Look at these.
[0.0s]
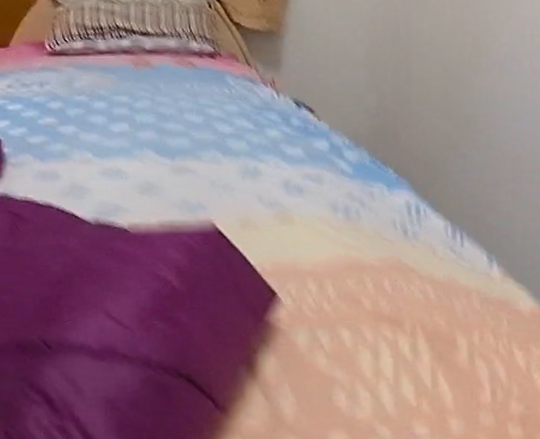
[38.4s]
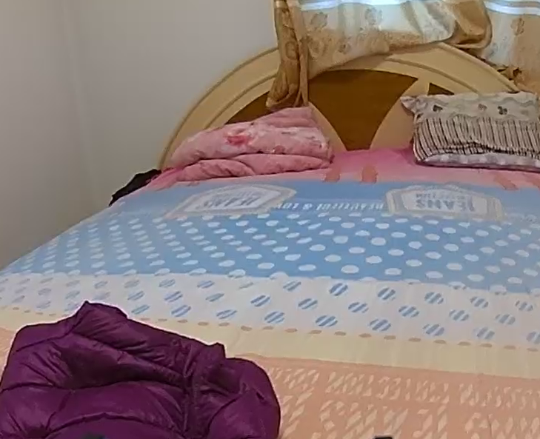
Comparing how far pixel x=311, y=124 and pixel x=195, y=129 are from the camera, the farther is pixel x=195, y=129.
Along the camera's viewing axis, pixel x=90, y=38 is two hundred nineteen centimetres out.
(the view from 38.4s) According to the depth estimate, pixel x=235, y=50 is two hundred centimetres from the camera.
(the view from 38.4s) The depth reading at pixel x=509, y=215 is ninety-nine centimetres.
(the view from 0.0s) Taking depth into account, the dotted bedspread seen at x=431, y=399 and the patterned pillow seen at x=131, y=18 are one hundred forty-seven centimetres apart.
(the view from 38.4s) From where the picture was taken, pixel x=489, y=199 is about one hundred twelve centimetres away.
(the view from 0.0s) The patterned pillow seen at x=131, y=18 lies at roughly one hundred thirty-six centimetres from the camera.
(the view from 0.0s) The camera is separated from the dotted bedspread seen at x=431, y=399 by twenty-two centimetres.
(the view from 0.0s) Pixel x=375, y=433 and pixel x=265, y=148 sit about forty-three centimetres from each other.
